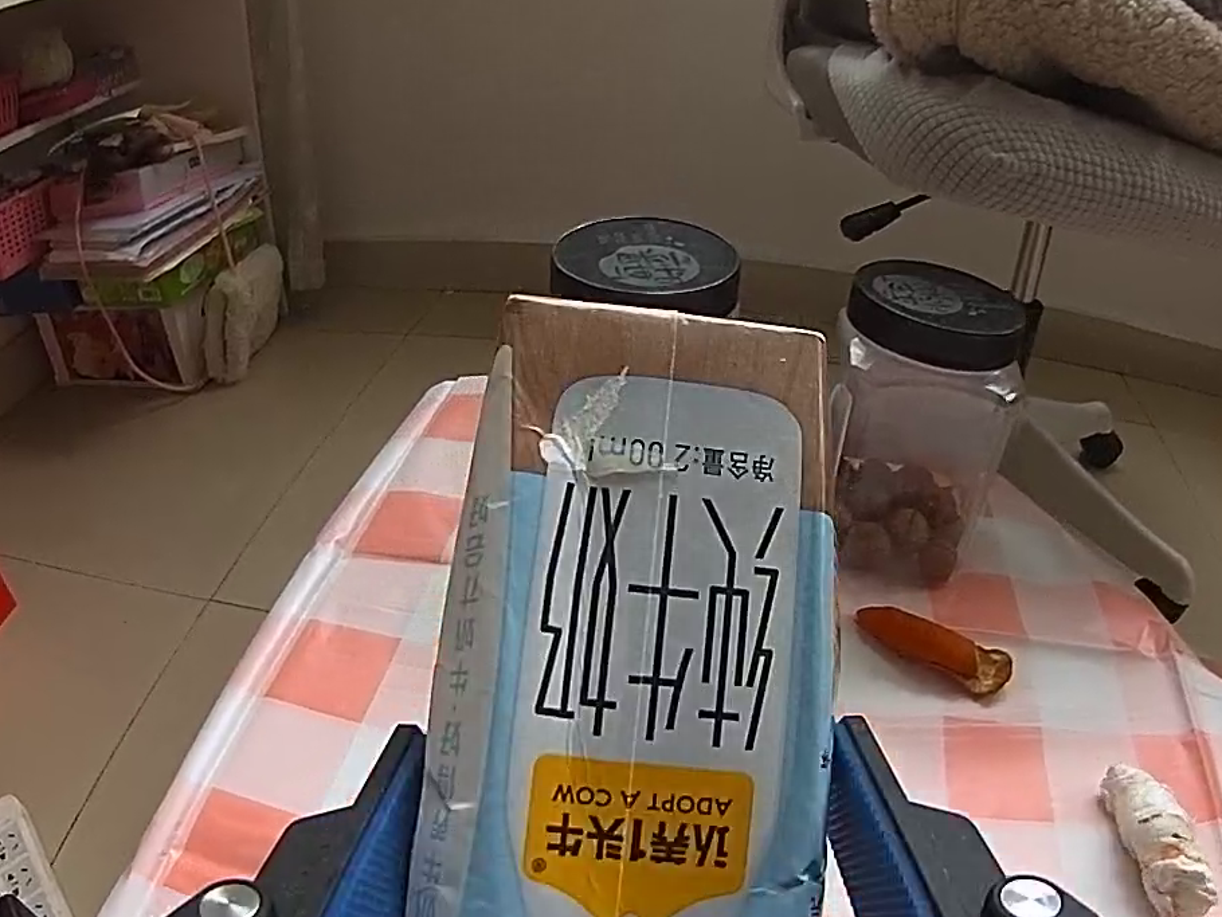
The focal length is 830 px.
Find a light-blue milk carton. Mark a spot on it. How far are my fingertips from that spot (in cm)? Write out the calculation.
Where the fingertips would meet: pixel (629, 755), depth ≈ 13.1 cm
Light-blue milk carton: pixel (621, 827), depth ≈ 9.5 cm
Forward = object depth − fingertip depth = 9.5 − 13.1 = -3.6 cm
Right of the fingertips ≈ -0.1 cm
Down from the fingertips ≈ 0.0 cm
Straight-line distance = √(forward² + right² + down²) = √((-3.6)² + (-0.1)² + 0.0²) = 3.6 cm
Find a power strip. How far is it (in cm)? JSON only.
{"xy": [2, 839], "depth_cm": 52.3}
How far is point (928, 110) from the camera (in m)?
0.430
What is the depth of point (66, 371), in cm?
113.0
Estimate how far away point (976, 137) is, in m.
0.412
